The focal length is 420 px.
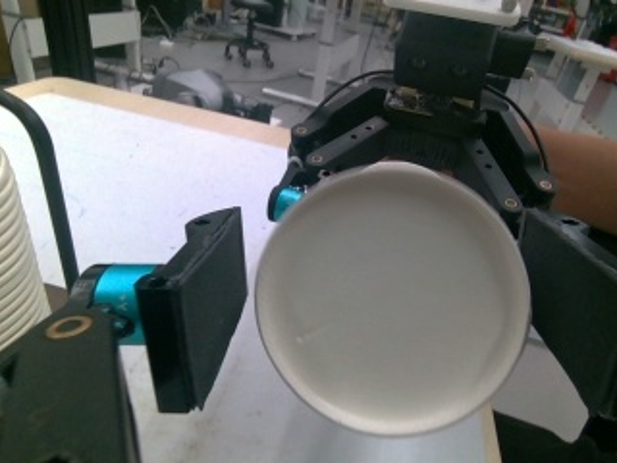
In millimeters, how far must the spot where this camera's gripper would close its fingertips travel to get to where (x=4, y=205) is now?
146

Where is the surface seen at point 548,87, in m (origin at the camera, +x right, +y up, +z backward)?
(1.742, 1.044, -2.888)

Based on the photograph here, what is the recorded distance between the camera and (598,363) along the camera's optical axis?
73mm

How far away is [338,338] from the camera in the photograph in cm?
9.5

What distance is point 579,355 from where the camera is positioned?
0.078m

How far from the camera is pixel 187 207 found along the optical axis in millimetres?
371

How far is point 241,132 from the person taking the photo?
0.553 metres

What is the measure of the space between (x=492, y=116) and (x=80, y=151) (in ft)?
1.257

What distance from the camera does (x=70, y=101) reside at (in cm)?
52.8

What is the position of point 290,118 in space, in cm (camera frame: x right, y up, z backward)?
(-9.9, 64.0, -239.4)

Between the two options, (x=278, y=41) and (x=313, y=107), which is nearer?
(x=313, y=107)

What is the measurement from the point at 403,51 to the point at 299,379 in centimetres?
17.5

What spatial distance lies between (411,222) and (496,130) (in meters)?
0.146

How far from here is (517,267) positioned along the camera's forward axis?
89mm

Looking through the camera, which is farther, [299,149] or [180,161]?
[180,161]

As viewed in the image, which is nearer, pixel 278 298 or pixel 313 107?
pixel 278 298

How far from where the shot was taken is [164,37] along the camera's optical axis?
136.66 inches

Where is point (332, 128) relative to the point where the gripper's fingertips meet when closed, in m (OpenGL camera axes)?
(-0.006, 0.057, -0.112)

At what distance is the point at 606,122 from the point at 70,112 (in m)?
4.063

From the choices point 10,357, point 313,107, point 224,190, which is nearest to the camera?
point 10,357

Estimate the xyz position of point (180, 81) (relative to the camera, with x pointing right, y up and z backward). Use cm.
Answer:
(-56.7, 66.7, -191.5)

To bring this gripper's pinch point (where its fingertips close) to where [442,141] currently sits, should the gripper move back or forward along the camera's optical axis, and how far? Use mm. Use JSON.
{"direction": "forward", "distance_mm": 96}

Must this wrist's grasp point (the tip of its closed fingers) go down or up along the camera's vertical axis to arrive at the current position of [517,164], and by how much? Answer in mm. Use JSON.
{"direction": "up", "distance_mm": 34}

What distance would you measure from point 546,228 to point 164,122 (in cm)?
50.0

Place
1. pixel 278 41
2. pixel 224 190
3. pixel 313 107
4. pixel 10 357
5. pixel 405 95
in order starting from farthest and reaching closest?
pixel 278 41
pixel 313 107
pixel 224 190
pixel 405 95
pixel 10 357

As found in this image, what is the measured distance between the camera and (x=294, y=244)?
0.096m

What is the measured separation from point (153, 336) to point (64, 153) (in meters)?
0.408
